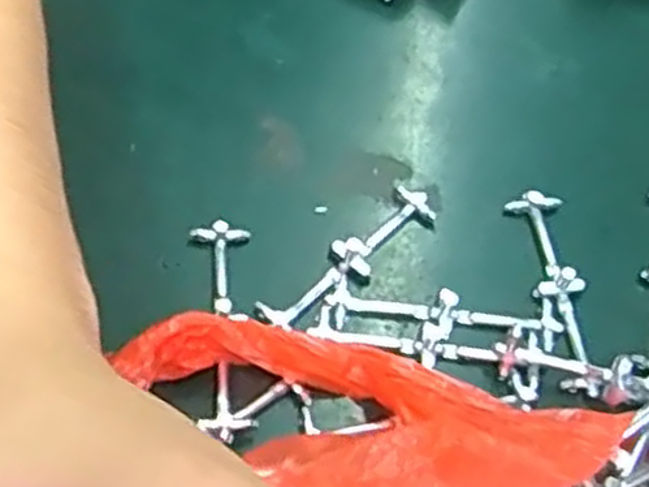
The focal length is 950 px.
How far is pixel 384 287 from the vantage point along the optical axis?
301 mm

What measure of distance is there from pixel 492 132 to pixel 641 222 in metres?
0.059

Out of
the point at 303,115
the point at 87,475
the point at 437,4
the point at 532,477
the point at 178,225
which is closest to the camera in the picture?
the point at 87,475

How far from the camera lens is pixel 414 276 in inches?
11.97

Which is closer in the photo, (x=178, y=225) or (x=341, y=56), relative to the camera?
(x=178, y=225)

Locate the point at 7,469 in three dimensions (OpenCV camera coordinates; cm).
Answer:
(-4.6, 3.3, 13.7)

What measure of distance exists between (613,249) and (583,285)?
0.079 ft

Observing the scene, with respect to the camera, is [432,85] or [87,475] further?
[432,85]

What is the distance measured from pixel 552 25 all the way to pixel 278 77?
10.9 cm

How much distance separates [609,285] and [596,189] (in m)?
0.037

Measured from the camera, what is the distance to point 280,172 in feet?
1.048

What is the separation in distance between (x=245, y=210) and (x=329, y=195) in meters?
0.029

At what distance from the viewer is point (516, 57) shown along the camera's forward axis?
1.159 ft

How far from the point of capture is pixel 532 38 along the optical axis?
36.2cm

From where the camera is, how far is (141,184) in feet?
1.037

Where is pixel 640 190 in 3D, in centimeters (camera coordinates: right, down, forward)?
(10.9, -1.8, 33.1)

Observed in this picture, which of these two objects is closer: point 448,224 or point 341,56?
point 448,224

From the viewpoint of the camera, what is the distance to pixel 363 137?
33.2 cm

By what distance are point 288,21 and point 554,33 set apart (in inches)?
4.00

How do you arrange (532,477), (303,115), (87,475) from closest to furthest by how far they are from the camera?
(87,475) < (532,477) < (303,115)

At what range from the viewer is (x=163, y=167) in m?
0.319

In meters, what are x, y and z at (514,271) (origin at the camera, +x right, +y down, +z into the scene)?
(0.062, 0.009, 0.310)

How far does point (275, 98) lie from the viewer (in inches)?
13.29
